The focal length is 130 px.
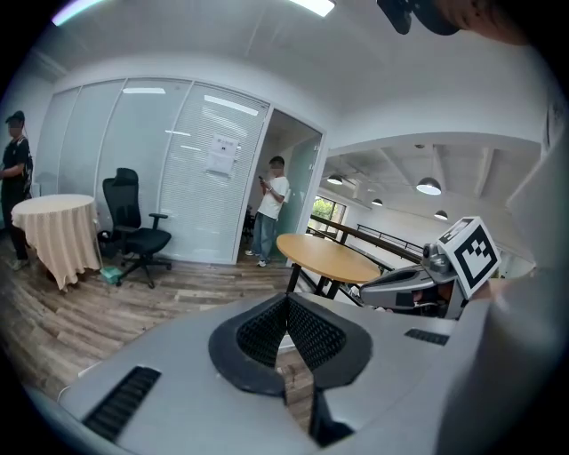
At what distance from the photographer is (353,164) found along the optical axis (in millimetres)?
4638

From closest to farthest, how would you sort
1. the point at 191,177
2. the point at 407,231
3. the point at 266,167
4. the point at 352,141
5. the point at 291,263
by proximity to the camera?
the point at 191,177 → the point at 352,141 → the point at 266,167 → the point at 291,263 → the point at 407,231

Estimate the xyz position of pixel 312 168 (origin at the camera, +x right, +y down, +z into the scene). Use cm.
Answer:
(43.1, -92.5, 197.9)

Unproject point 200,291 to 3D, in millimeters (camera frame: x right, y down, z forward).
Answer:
(-878, 674, 1186)

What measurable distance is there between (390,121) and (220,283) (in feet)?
9.059

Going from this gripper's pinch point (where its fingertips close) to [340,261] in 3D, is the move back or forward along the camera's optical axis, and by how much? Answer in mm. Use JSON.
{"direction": "forward", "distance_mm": 907}

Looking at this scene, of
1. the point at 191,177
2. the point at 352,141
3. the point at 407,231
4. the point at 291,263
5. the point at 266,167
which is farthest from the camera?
the point at 407,231

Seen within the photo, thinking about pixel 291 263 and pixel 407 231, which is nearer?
pixel 291 263

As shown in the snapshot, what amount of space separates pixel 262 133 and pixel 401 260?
694.6cm

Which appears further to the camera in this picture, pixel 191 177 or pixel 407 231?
pixel 407 231

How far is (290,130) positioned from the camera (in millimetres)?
1868

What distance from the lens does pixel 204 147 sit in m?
1.326

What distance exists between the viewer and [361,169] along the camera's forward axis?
15.434 feet

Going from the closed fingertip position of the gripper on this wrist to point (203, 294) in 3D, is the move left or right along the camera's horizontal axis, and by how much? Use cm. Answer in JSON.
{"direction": "left", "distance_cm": 84.3}

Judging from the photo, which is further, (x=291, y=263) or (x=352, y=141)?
(x=291, y=263)

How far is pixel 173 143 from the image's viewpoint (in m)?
1.158

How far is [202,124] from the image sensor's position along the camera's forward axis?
122.7cm

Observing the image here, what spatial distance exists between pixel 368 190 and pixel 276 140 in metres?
4.894

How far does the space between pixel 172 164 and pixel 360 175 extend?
6041mm

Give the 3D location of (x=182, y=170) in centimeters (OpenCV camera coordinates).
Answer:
(-121.5, -68.3, 130.2)

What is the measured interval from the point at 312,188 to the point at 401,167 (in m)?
4.165

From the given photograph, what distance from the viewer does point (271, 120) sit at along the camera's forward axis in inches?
66.09

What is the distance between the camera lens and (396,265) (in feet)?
16.343

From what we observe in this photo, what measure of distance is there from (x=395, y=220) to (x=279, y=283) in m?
6.552

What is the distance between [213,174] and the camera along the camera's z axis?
4.837 feet

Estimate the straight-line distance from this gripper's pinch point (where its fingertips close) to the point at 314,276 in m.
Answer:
2.047

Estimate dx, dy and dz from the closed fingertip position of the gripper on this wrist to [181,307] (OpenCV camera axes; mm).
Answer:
(-930, 661, 813)
